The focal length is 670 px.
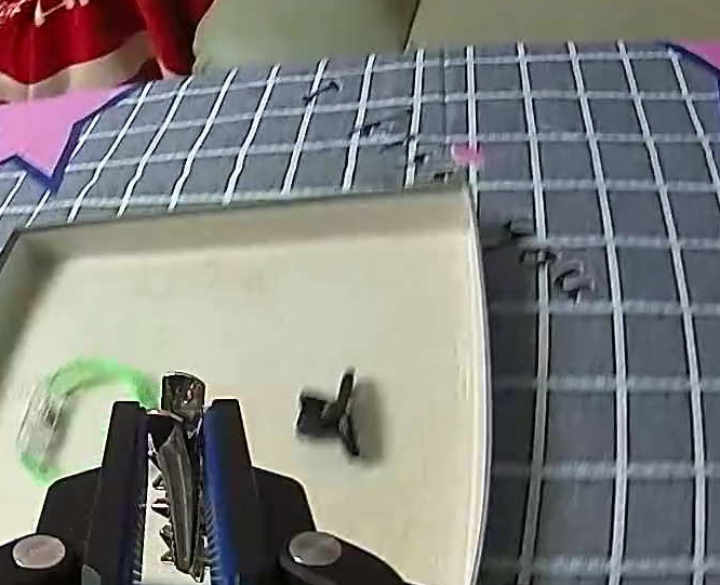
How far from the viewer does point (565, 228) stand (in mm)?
361

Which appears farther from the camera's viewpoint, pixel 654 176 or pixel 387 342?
pixel 654 176

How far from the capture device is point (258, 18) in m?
0.685

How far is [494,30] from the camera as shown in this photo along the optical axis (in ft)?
2.227

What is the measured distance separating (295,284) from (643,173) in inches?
8.73

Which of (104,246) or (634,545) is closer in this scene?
(634,545)

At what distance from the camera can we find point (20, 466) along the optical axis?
0.318m

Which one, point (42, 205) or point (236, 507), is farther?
point (42, 205)

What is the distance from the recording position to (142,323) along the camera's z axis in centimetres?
36.7

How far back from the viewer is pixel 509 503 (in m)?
0.276

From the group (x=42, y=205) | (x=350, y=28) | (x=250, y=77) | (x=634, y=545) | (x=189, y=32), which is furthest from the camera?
(x=189, y=32)

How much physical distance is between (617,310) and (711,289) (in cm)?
5.9

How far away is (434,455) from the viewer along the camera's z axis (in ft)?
0.962

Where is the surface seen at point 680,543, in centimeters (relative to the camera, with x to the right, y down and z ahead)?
(14.5, 10.5, 25.0)

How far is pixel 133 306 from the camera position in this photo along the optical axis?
377 mm

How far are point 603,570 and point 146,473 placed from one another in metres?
0.223

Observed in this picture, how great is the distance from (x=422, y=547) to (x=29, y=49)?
1002mm

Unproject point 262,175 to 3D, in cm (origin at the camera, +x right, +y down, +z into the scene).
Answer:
(-6.3, -7.7, 43.1)

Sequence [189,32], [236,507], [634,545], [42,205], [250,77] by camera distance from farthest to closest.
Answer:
[189,32], [250,77], [42,205], [634,545], [236,507]

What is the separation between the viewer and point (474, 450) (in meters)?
0.291

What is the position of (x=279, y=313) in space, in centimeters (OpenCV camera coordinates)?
(-4.3, 1.1, 35.7)

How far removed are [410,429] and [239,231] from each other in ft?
0.513

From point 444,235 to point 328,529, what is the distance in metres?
0.172
